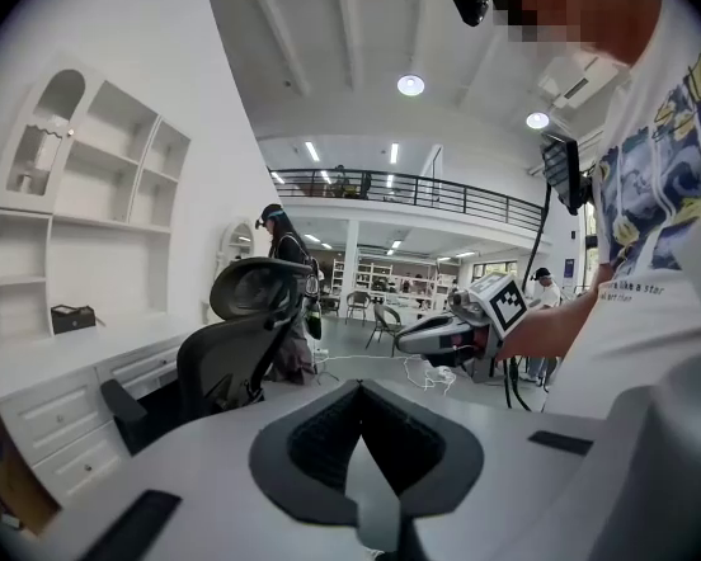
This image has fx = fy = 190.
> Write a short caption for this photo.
People at work in a bright, two-level room
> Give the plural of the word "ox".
Oxen
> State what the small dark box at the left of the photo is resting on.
The small dark box is on the white desk below the shelves.
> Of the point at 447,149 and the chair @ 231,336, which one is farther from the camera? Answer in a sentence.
It's the point at 447,149.
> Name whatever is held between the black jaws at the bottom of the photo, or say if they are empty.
Nothing, they're empty
